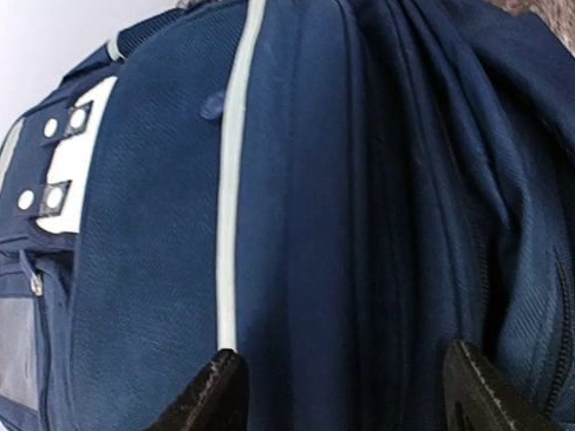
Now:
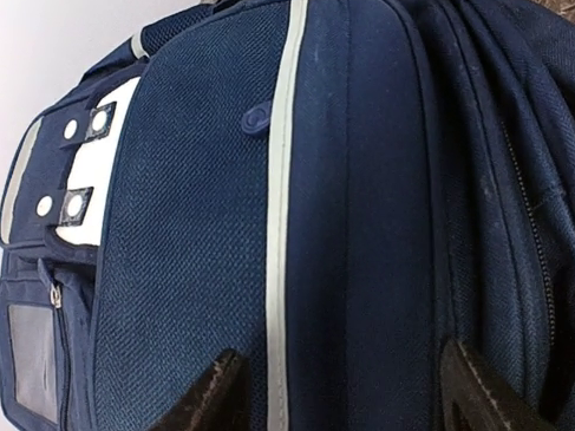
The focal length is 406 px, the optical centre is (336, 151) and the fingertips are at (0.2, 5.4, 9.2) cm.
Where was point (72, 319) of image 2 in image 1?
[52, 304]
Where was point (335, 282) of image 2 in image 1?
[278, 248]
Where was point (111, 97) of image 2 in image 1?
[88, 96]
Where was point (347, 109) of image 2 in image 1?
[293, 91]
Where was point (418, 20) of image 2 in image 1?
[363, 13]
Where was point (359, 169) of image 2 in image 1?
[301, 143]
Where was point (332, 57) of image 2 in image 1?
[283, 48]
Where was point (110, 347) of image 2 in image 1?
[87, 326]
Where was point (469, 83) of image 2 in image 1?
[404, 65]
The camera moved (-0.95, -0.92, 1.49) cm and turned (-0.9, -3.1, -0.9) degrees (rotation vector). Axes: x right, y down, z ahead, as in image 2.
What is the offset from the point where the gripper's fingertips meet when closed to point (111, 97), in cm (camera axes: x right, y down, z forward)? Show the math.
Match in image 1: (88, 96)
Lens distortion: too large to triangulate
Depth ≈ 23.5 cm
Right of the camera ≈ -14.7 cm
Down from the camera ≈ -3.5 cm
From the fingertips = (right, down, depth) − fingertips = (-14.7, -3.5, 23.5) − (0.2, 5.4, 9.2) = (-14.9, -8.9, 14.3) cm
Would the fingertips close on that exact spot? no
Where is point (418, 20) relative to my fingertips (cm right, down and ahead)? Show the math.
Match in image 1: (363, 13)
Lens distortion: too large to triangulate
Depth ≈ 14.7 cm
Right of the camera ≈ 3.1 cm
Down from the camera ≈ -5.0 cm
From the fingertips = (right, down, depth) − fingertips = (3.1, -5.0, 14.7) − (0.2, 5.4, 9.2) = (2.9, -10.4, 5.5) cm
Would the fingertips close on that exact spot? no
